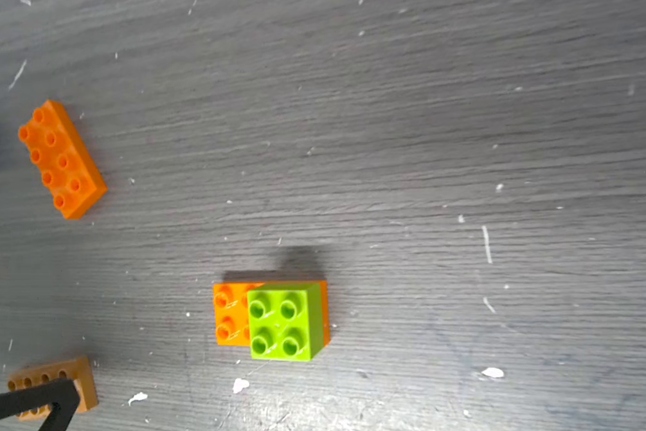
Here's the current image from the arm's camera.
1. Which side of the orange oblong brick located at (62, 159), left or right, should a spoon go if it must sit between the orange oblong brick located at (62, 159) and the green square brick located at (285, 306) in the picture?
right
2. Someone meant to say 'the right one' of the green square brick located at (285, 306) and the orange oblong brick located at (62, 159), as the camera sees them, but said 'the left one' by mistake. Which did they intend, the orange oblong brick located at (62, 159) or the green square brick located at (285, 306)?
the green square brick
